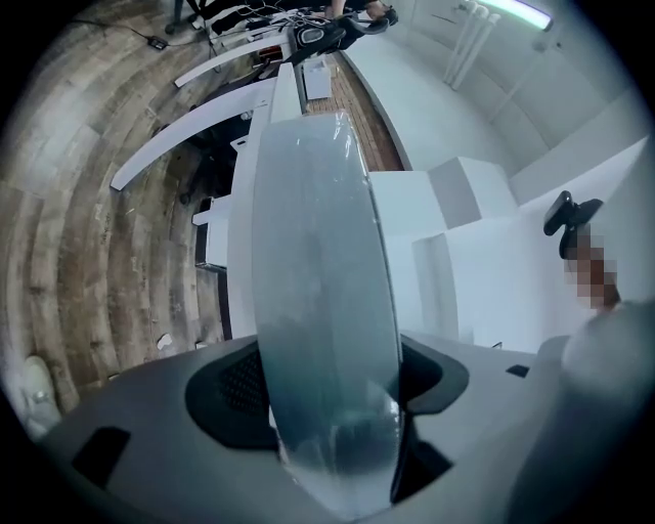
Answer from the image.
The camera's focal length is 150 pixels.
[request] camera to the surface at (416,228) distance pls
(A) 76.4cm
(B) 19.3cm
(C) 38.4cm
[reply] A
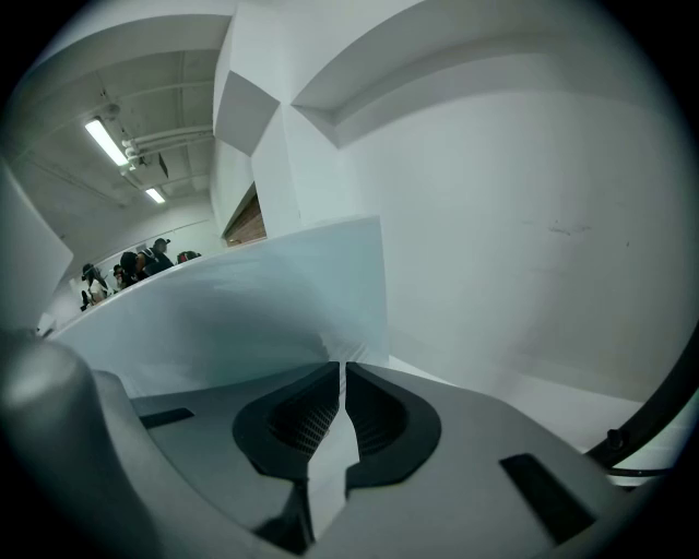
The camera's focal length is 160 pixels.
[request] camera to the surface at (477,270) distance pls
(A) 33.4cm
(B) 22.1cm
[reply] A
